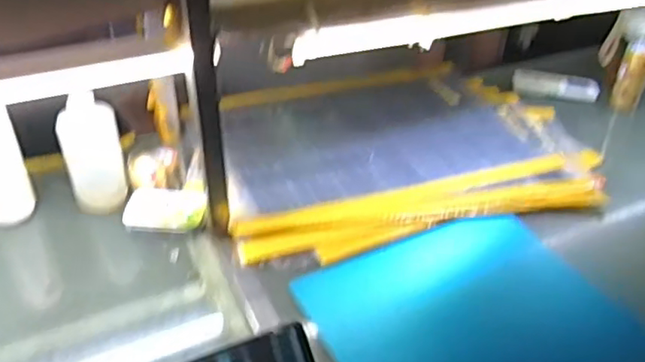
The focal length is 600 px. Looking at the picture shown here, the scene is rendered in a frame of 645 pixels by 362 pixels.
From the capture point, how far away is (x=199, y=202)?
0.854 m

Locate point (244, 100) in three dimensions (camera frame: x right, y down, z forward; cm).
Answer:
(-14.3, -14.8, 110.7)

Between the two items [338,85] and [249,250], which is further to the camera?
[338,85]

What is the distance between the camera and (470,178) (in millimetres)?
903

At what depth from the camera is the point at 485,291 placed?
85.8 cm

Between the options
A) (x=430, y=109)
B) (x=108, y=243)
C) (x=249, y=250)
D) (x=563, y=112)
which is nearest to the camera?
(x=249, y=250)

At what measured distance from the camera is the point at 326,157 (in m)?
0.994

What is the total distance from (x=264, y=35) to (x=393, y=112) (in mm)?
455

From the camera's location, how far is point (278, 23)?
69.7 cm

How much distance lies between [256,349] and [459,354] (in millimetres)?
435

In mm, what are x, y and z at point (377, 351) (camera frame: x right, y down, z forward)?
(85, 265, 940)

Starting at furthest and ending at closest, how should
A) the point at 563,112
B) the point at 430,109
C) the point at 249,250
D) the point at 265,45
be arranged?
the point at 563,112 > the point at 430,109 > the point at 249,250 > the point at 265,45

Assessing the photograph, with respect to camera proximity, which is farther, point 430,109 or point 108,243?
point 430,109

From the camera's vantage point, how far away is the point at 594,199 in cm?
92.1

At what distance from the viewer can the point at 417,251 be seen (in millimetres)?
920

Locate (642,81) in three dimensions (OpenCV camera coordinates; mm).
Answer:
(575, -179, 1083)

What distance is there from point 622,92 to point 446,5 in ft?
1.749

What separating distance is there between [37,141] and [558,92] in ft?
3.015

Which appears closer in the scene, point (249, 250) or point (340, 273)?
point (249, 250)

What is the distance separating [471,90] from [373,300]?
487 mm

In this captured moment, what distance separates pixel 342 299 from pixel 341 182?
0.187m

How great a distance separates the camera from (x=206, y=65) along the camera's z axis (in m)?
0.687

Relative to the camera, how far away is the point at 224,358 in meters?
0.537
